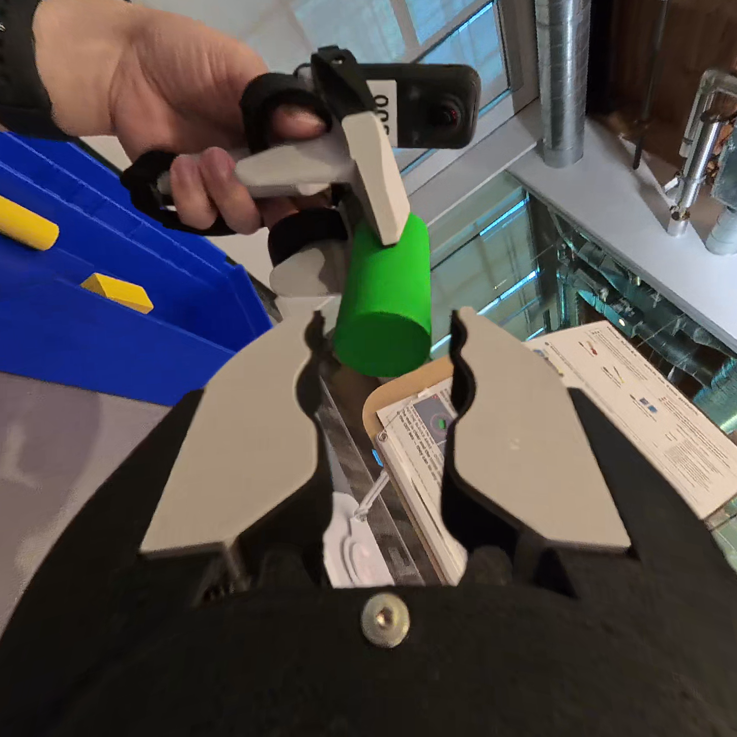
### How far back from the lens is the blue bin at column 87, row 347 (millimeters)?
322 millimeters or so.

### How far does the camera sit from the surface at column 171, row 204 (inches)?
Approximately 8 inches.

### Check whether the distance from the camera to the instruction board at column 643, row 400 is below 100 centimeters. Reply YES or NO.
YES

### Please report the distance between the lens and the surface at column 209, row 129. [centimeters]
Looks like 20 centimeters.

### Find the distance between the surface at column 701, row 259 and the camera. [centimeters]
I'd estimate 251 centimeters.

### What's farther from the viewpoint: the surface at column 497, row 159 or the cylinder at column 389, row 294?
It's the surface at column 497, row 159.

